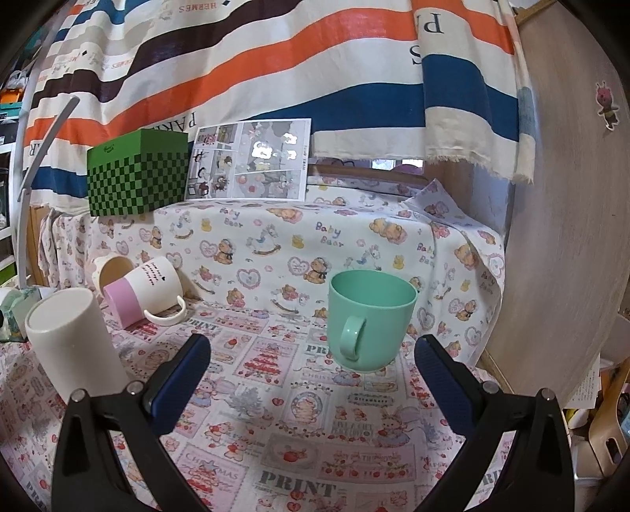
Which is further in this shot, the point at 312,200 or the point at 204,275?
the point at 312,200

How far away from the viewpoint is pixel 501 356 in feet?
0.77

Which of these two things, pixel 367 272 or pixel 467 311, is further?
pixel 467 311

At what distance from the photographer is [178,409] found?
0.07 m

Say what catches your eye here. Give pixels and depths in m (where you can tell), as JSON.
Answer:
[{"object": "tall white mug", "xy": [75, 345]}, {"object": "wooden panel", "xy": [567, 236]}, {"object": "mint green cup", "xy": [370, 321], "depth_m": 0.201}]

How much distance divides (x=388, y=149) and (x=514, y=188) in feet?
0.62

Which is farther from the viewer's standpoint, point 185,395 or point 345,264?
point 345,264

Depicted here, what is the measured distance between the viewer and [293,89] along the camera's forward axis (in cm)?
34.6

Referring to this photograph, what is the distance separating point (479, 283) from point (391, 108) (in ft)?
0.89

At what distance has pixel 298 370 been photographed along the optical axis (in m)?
0.24

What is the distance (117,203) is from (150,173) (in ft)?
0.27

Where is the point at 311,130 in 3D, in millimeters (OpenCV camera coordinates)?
(-4, -234, 374)

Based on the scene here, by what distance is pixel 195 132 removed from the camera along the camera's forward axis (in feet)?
1.27

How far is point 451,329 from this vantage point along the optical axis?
319 mm

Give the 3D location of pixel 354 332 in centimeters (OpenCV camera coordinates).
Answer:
(3.3, 5.3, 18.4)

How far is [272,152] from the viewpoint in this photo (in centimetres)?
37.9

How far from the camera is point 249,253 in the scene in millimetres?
319

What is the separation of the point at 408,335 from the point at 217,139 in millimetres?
460
